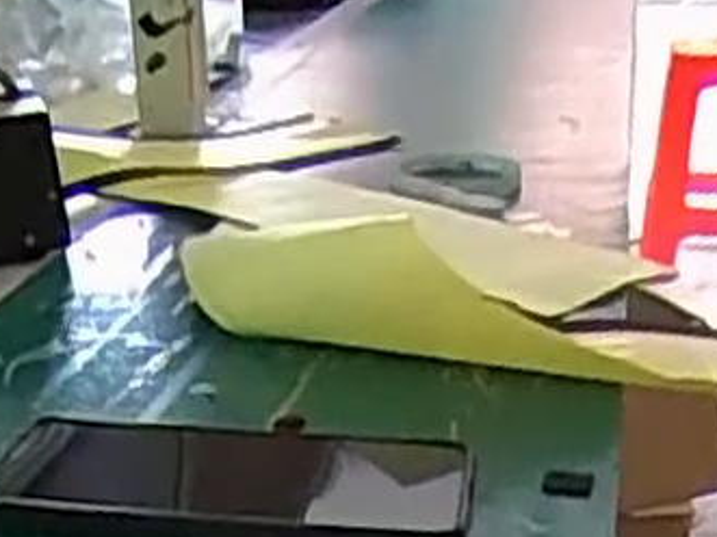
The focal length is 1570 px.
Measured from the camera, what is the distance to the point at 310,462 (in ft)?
1.973

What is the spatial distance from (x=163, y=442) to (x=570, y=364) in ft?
0.588

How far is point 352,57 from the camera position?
6.050 feet

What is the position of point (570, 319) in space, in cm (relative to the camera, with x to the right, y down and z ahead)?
(10.2, 2.5, 75.7)

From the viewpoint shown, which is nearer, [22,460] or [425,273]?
[22,460]

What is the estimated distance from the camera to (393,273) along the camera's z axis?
0.680m

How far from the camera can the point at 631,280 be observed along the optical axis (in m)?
0.819

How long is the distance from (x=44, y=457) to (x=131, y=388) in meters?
0.111

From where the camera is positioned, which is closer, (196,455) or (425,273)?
(196,455)

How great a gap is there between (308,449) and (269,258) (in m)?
0.133

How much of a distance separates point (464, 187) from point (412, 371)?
326mm

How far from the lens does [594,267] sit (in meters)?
0.840

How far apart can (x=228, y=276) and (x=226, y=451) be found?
0.514 feet

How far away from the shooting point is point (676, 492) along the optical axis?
1.865m

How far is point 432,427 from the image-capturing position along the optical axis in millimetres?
641

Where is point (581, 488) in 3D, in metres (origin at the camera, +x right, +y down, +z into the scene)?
(0.081, 0.080, 0.568)

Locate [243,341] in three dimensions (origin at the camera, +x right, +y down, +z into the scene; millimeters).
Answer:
(-53, 34, 726)

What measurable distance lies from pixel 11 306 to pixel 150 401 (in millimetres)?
129

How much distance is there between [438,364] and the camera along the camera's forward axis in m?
0.692

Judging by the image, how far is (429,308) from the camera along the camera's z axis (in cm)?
67.7
